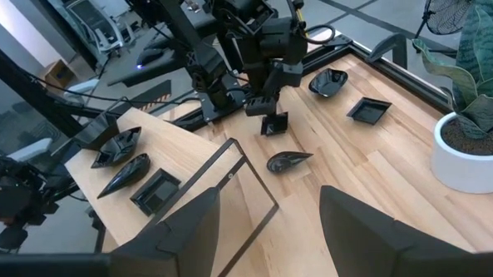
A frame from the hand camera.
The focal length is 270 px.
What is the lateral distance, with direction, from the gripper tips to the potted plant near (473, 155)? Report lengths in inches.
right: 11 inches

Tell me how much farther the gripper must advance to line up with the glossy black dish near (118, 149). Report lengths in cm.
36 centimeters

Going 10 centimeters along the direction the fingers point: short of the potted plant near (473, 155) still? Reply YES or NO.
YES

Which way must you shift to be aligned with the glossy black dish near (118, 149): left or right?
left

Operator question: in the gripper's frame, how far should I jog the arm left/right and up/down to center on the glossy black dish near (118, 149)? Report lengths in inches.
left: 10 inches; down: 4 inches

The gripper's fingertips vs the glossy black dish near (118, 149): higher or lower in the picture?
lower

